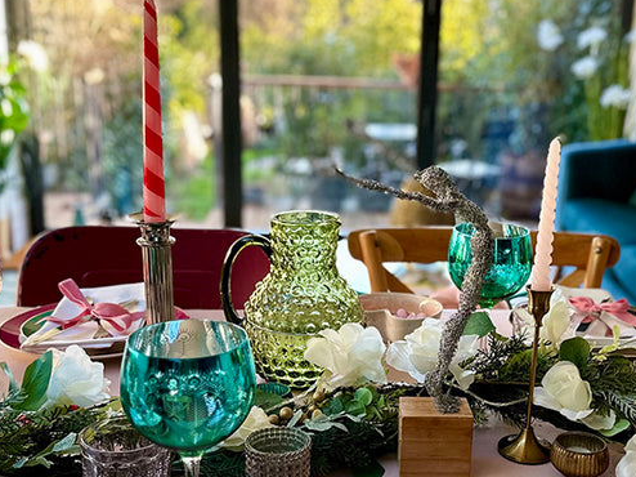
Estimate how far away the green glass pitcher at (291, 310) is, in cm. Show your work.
Edge pixels: (293, 210), (293, 388)
Real size ≈ 21.5 cm
Size in the image = 388 - 210 = 178 px
Focal length ≈ 890 px
Depth = focal length × real size / size in the image = 890 × 21.5 / 178 = 107.5 cm
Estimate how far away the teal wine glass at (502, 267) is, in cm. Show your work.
Edge pixels: (447, 265), (532, 265)
Real size ≈ 10.4 cm
Size in the image = 532 - 447 = 85 px
Depth = focal length × real size / size in the image = 890 × 10.4 / 85 = 108.9 cm
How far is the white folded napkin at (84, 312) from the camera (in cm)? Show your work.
Edge pixels: (38, 321), (143, 314)
Real size ≈ 15.2 cm
Size in the image = √((143 - 38)² + (321 - 314)²) = 105 px
Depth = focal length × real size / size in the image = 890 × 15.2 / 105 = 128.8 cm
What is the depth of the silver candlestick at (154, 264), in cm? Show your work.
Edge pixels: (155, 221), (157, 323)
Real size ≈ 11.4 cm
Size in the image = √((157 - 155)² + (323 - 221)²) = 102 px
Depth = focal length × real size / size in the image = 890 × 11.4 / 102 = 99.5 cm
